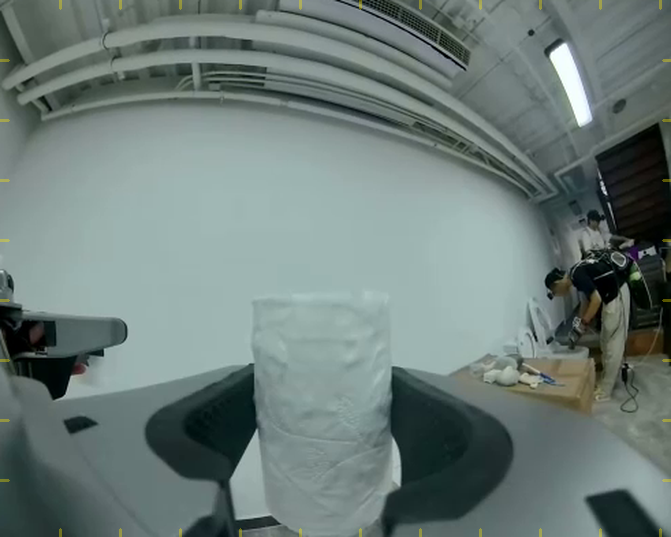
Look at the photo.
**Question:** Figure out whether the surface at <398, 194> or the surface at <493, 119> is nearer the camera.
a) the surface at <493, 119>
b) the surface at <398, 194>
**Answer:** b

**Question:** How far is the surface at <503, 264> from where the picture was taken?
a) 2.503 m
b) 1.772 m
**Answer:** b

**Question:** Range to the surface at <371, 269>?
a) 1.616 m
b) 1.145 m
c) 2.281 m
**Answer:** b

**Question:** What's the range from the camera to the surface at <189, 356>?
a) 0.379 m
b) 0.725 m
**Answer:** b

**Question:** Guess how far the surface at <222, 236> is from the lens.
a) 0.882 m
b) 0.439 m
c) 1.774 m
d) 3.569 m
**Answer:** a

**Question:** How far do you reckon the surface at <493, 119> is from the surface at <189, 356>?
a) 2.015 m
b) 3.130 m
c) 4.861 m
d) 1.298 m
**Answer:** b

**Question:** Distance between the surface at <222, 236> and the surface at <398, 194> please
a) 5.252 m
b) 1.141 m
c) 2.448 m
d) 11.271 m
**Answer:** b

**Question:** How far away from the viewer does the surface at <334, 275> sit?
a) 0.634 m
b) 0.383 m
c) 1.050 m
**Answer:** c

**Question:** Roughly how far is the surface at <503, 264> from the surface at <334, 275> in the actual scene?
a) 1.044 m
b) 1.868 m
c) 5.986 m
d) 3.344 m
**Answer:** b

